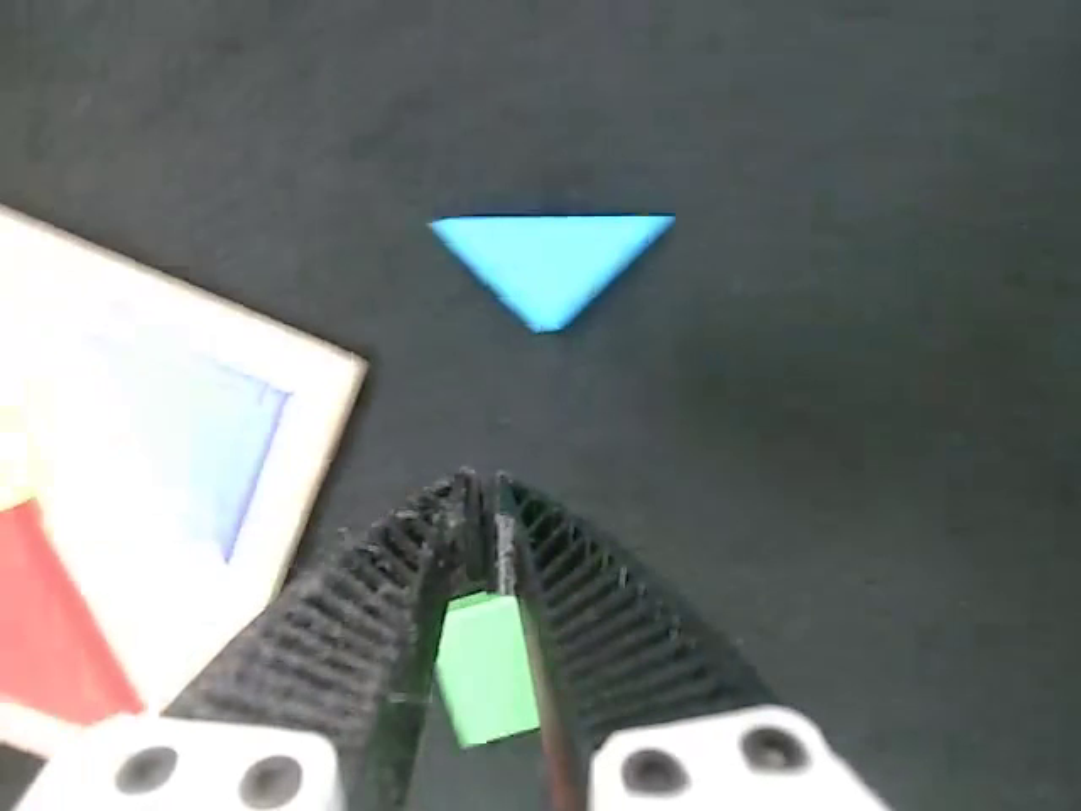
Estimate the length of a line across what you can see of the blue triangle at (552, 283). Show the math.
True size ~ 2.4 cm
Edge pixels: (552, 217), (553, 331)
Size in the image = sqrt((553 - 552)**2 + (331 - 217)**2) = 114 px
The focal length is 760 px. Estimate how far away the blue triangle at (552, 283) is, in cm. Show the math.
Depth = focal length * true size / size in the image = 760 * 2.4 / 114 = 16.0 cm
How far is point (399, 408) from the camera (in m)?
0.17
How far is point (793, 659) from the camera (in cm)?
19.2
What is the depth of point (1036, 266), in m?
0.17
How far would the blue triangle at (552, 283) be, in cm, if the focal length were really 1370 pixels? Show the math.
Depth = focal length * true size / size in the image = 1370 * 2.4 / 114 = 28.8 cm
